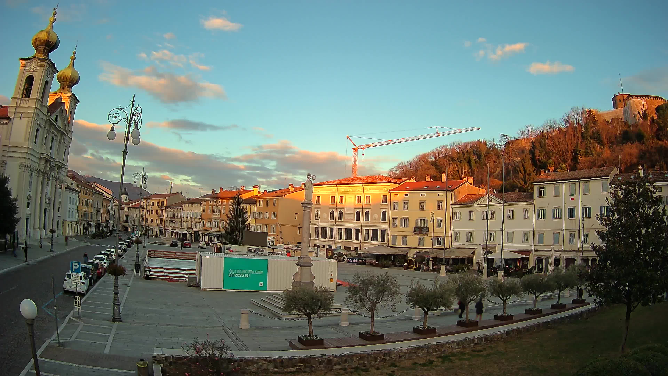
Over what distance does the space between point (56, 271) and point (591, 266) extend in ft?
116

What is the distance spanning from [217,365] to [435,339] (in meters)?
8.36

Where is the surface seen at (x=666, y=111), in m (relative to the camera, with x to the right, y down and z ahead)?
(49.98, -11.53, 72.38)

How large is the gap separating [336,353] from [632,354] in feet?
27.2

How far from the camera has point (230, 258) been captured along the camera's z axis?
33.0 metres

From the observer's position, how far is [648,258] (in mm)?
16406

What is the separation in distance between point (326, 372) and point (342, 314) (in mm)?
6802

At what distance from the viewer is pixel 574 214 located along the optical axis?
1965 inches

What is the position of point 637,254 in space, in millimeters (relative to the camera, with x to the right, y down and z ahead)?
(10357, 2261, 16422)

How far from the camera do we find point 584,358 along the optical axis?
53.0ft

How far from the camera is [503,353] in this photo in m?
17.4

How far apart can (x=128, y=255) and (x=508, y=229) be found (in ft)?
148

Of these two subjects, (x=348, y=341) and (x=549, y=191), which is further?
(x=549, y=191)

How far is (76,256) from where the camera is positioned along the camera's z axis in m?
50.7

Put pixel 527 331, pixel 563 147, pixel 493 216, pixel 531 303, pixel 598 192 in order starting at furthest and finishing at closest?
1. pixel 563 147
2. pixel 493 216
3. pixel 598 192
4. pixel 531 303
5. pixel 527 331

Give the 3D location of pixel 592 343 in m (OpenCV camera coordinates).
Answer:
(9.75, 5.85, 18.16)

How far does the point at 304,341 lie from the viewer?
53.7 feet

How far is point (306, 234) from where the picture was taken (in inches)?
1006

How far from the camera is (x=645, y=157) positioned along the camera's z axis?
66.4m

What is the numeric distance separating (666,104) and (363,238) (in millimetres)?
51237

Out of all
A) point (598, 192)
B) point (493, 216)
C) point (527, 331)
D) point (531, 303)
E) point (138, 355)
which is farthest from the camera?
point (493, 216)

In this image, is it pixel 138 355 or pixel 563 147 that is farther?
pixel 563 147

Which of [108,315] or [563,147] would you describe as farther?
[563,147]
